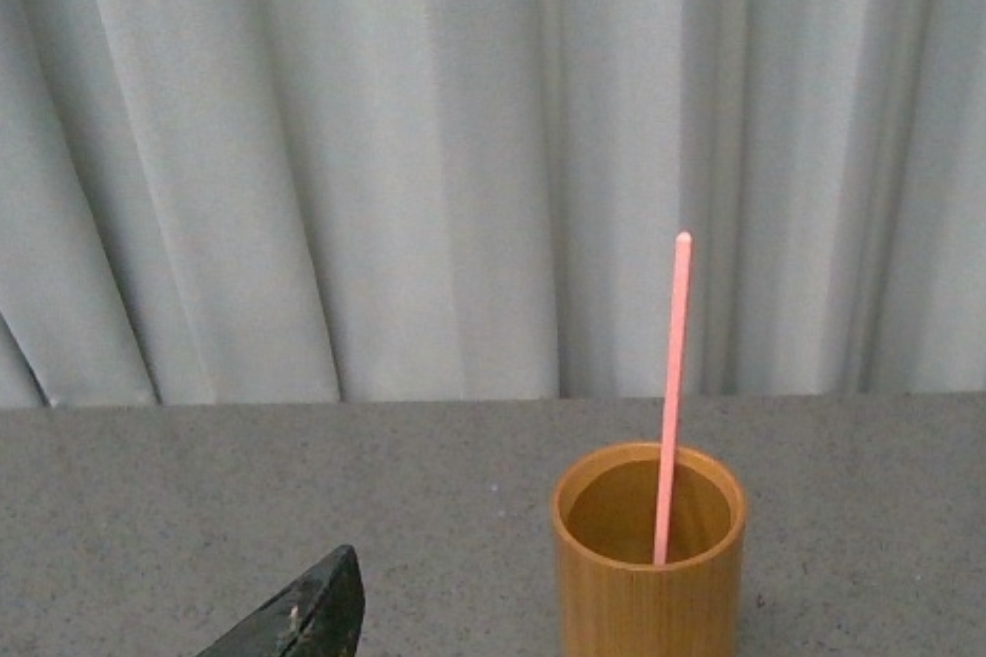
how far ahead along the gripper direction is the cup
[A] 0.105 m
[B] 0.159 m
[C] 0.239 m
B
